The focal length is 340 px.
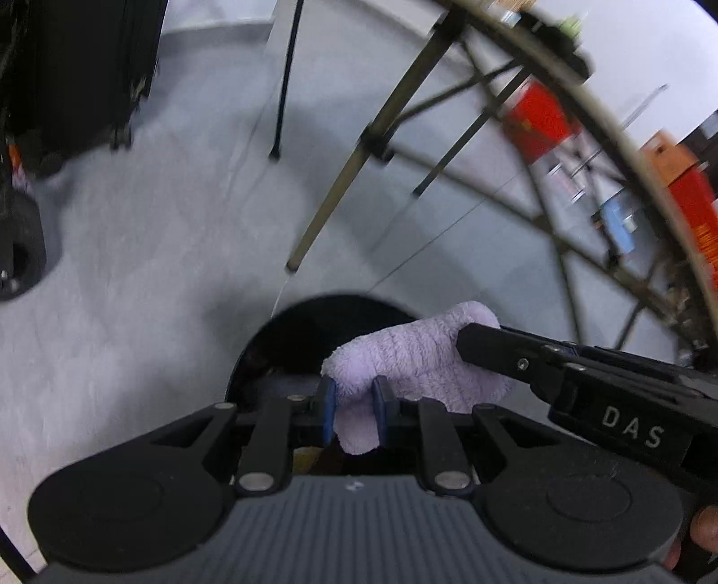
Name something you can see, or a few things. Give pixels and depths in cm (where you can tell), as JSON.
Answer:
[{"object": "tripod leg", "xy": [282, 85]}, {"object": "round black bin", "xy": [296, 341]}, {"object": "fluffy lilac cloth", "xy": [418, 364], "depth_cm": 15.5}]

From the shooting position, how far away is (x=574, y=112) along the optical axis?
142mm

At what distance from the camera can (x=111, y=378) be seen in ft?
1.261

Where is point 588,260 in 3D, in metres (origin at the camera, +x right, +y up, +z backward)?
(0.212, 0.036, -0.251)

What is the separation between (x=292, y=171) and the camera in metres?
0.684

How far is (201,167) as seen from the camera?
0.593 m

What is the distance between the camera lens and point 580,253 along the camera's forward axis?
9.99 inches

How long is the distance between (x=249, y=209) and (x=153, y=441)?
0.591 metres

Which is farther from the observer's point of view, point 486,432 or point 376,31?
point 376,31

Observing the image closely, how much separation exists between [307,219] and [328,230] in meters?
0.048

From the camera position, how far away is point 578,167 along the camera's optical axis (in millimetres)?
1341

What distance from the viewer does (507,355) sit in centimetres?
12.6

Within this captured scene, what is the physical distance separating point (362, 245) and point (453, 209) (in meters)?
0.340

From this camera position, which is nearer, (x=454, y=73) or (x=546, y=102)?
(x=546, y=102)

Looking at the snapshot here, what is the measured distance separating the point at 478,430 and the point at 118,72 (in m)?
0.686

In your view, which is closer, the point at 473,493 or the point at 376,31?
the point at 473,493

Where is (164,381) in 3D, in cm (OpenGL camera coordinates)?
(-27.9, -11.8, -42.1)

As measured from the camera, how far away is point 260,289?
545mm
